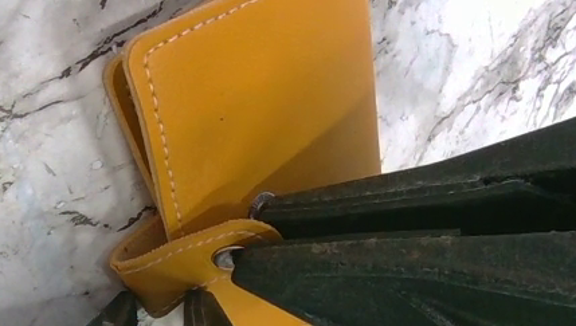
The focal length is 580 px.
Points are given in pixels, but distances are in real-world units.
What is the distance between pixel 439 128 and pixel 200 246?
14.5cm

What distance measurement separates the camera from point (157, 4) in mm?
128

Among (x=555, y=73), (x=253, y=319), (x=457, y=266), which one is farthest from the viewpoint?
(x=555, y=73)

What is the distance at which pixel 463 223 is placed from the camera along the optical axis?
0.401 feet

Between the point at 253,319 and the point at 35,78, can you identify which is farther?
the point at 253,319

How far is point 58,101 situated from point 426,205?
0.077m

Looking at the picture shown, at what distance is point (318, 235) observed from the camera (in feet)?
0.442

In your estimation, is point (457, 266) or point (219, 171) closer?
point (457, 266)

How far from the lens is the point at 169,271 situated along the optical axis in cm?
13.2

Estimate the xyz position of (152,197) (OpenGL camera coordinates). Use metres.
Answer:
(-0.034, -0.009, -0.140)

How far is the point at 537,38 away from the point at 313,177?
18.3 centimetres

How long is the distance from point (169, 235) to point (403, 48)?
11.6 centimetres

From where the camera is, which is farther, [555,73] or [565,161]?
[555,73]

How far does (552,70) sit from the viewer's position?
0.318 metres

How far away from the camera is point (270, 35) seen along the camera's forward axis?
5.08 inches

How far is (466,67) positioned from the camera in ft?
0.814

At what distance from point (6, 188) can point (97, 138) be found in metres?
0.023

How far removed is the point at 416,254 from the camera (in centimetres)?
11.2

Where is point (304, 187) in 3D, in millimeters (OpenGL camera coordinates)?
(3, -6, -152)

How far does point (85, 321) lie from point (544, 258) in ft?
0.325

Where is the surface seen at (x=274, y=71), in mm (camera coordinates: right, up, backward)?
(-4, 20, -133)

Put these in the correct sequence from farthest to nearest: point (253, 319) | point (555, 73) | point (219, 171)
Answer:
point (555, 73), point (253, 319), point (219, 171)

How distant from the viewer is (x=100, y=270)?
134 mm
